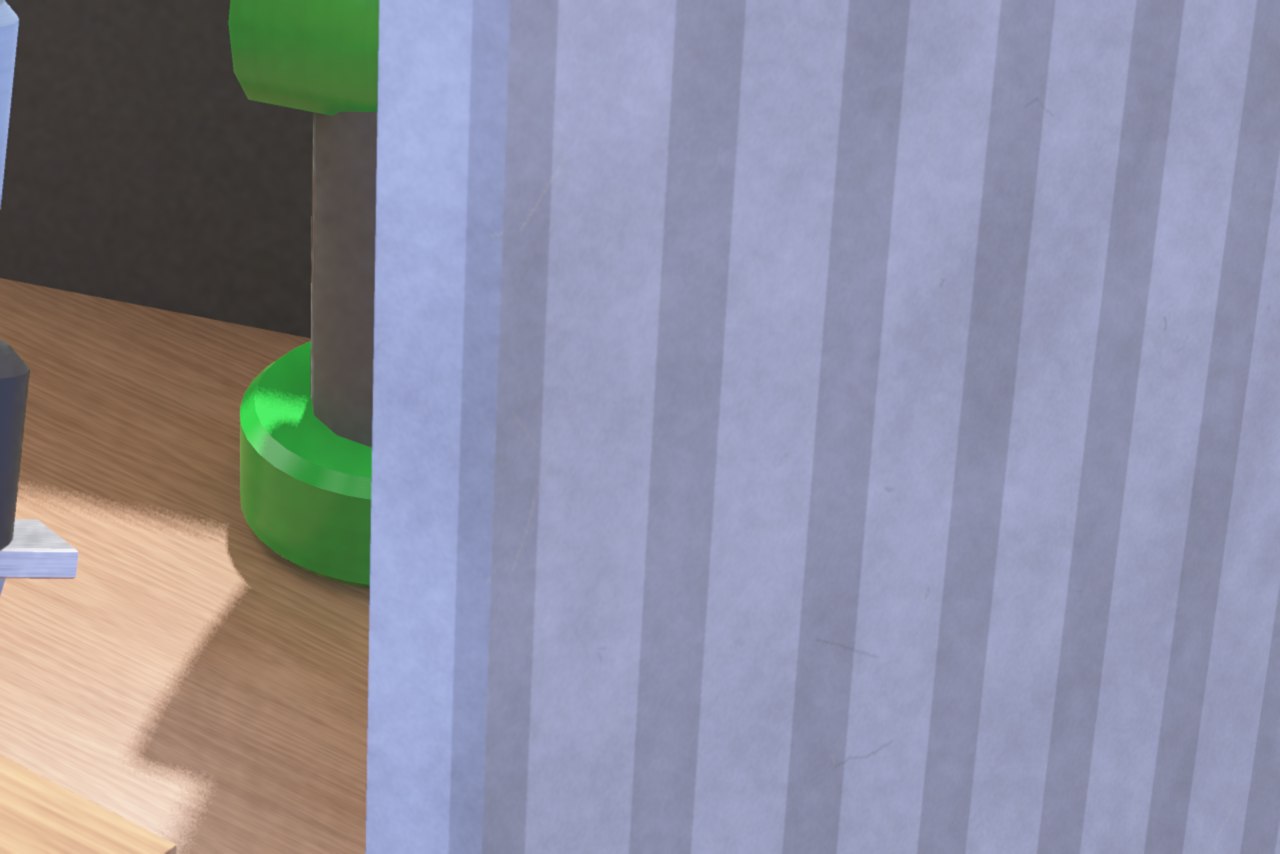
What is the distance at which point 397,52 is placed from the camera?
1.713 feet

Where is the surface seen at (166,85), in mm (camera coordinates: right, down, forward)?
(-137, -99, 1235)

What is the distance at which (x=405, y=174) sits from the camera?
530 mm

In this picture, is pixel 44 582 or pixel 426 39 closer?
pixel 426 39

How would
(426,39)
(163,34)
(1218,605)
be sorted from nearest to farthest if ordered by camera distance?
1. (426,39)
2. (1218,605)
3. (163,34)

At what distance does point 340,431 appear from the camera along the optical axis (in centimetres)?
114.8

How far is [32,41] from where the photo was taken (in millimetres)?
1241

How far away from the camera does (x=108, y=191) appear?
4.130 feet

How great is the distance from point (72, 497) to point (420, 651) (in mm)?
631

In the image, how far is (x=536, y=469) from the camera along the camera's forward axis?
55.0 centimetres

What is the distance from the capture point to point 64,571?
0.822 metres

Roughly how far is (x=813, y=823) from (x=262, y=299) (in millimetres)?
631

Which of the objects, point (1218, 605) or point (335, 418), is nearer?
point (1218, 605)

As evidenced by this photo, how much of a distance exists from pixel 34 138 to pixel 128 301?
57 mm

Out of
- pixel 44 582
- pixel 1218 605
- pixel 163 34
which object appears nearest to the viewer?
pixel 1218 605

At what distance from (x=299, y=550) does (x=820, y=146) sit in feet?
1.908

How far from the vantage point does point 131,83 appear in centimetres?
123.8

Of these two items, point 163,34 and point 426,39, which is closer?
point 426,39

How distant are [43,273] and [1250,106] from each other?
25.48 inches

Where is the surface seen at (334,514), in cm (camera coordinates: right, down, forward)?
(-8.1, 2.3, 113.5)

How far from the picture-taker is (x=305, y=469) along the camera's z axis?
1137 mm

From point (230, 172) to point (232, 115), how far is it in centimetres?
1.9

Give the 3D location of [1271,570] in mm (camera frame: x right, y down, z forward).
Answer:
(115, 26, 775)
